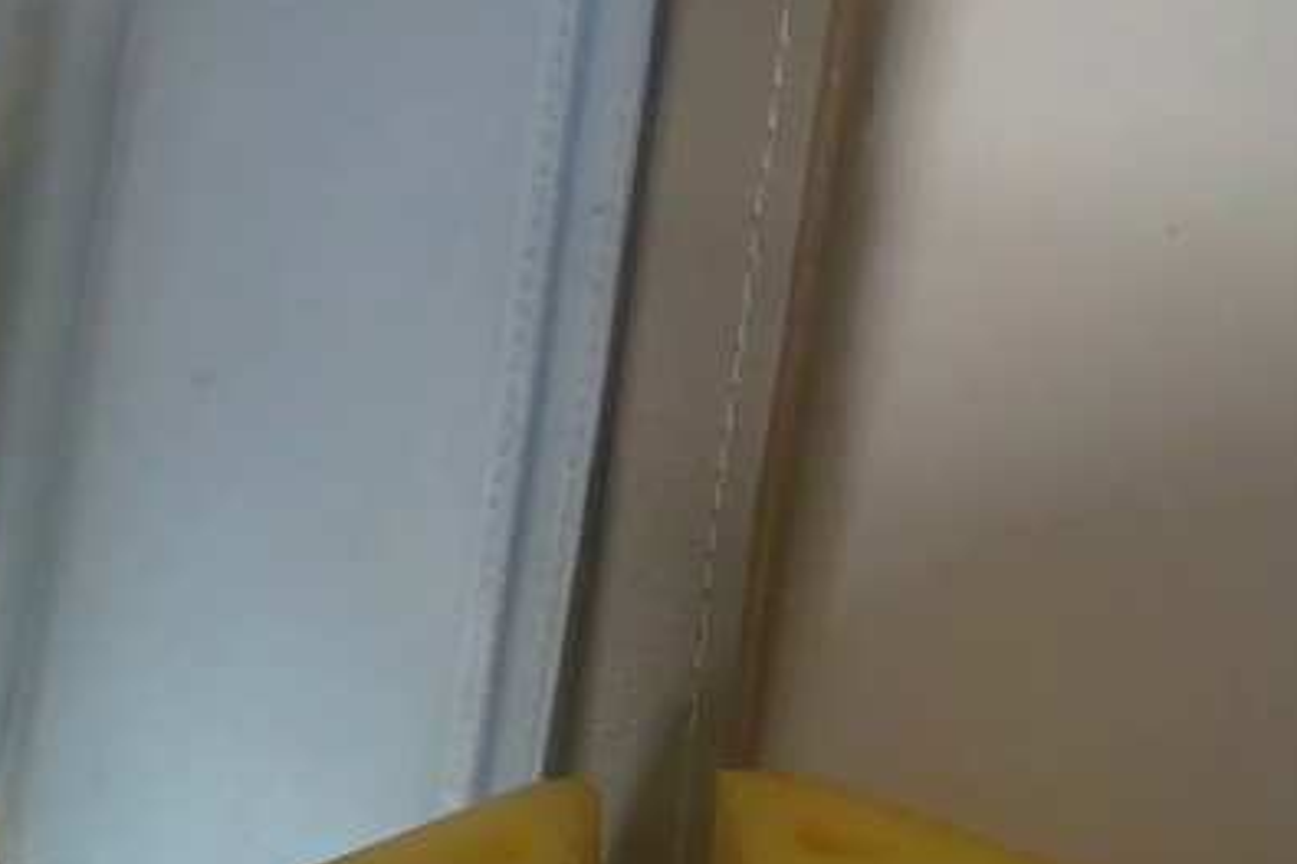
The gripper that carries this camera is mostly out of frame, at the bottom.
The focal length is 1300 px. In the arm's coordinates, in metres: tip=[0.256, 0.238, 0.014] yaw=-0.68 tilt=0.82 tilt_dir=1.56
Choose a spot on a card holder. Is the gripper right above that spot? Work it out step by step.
Card holder: at (720, 386)
Going straight down, the gripper lands at: (664, 844)
Error right in the picture ≈ 0.007 m
Error up in the picture ≈ 0.033 m
Picture right, in the arm's axes = (cos(yaw), sin(yaw)) = (cos(-0.68), sin(-0.68)) = (0.778, -0.629)
Picture up, in the arm's axes = (-sin(yaw), cos(yaw)) = (0.629, 0.778)
Move = error right · picture right + error up · picture up = 0.007 · (0.778, -0.629) + 0.033 · (0.629, 0.778) = (0.026, 0.021) m
Goal = tip + move = (0.256, 0.238) + (0.026, 0.021) = (0.282, 0.259) m
Distance to move = √(0.026² + 0.021²) = 0.033 m
Lined up (within 0.02 m)? 0.033 ≥ 0.02, so no
